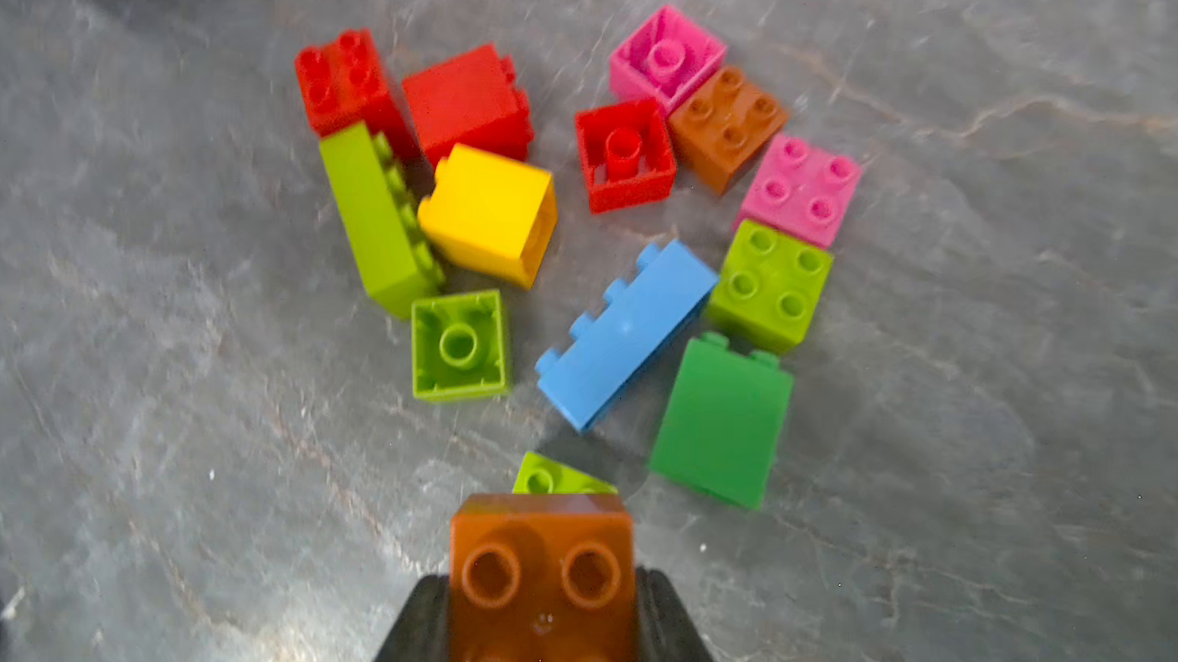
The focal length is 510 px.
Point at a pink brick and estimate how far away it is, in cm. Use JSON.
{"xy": [803, 186], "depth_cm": 18.1}
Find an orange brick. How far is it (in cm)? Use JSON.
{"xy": [540, 606], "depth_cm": 8.2}
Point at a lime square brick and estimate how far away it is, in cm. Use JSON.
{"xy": [773, 271], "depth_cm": 17.4}
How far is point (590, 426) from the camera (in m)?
0.184
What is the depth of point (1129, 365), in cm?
17.0
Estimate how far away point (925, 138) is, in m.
0.200
